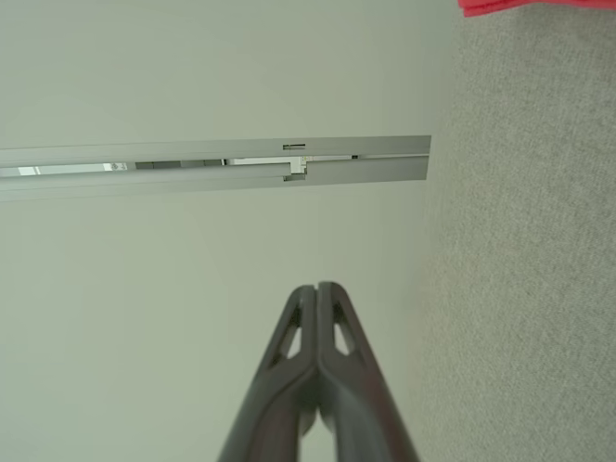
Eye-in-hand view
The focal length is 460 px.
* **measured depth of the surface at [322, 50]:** 24.8 in
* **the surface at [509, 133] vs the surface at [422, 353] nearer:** The surface at [509, 133]
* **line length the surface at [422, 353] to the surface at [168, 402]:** 26.4 in
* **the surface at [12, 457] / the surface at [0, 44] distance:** 34.8 in
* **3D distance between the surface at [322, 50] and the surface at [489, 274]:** 17.7 in
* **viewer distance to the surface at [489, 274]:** 11.0 in
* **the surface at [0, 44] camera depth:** 22.8 in
